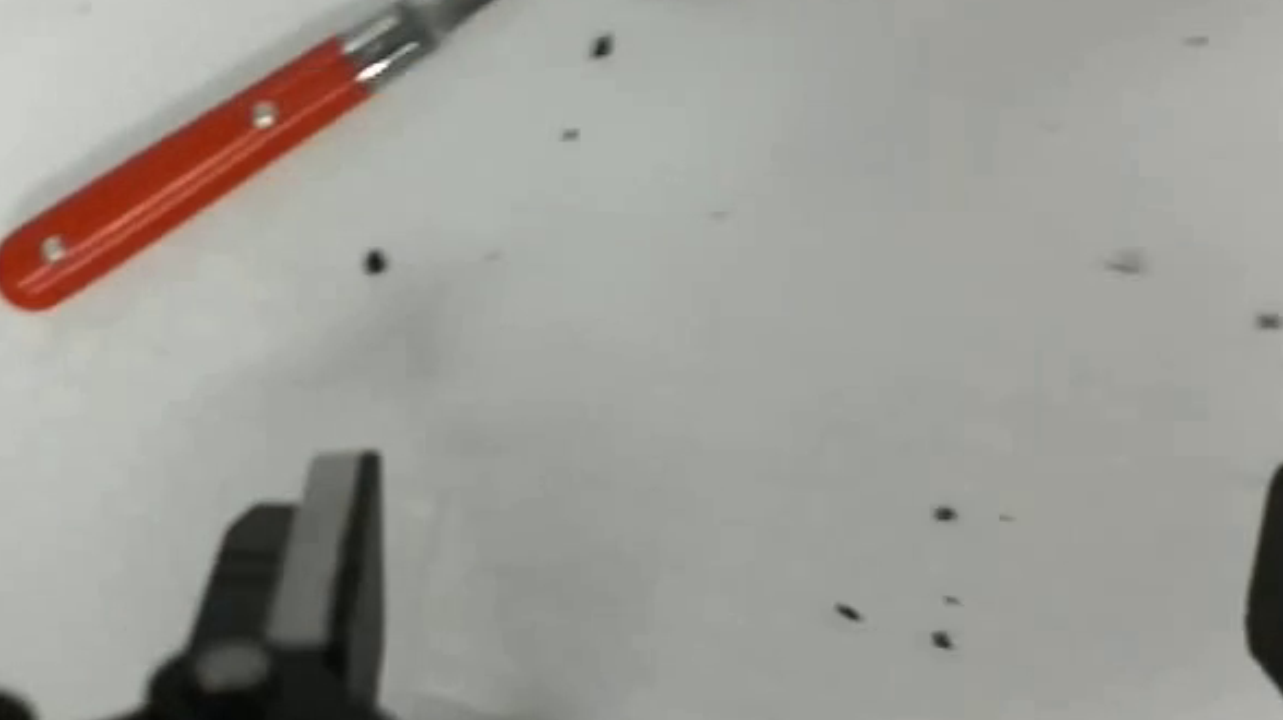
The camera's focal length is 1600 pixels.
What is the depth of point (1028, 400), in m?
0.31
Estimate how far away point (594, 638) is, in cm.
32.3
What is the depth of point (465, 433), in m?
0.32
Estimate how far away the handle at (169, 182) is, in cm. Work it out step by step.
Physical size: about 8.5 cm
Edge pixels: (1, 289), (357, 64)
Size in pixels = sqrt((357 - 1)^2 + (289 - 64)^2) = 421 px
Distance = focal length * physical size / size in pixels = 1600 * 8.5 / 421 = 32.3 cm
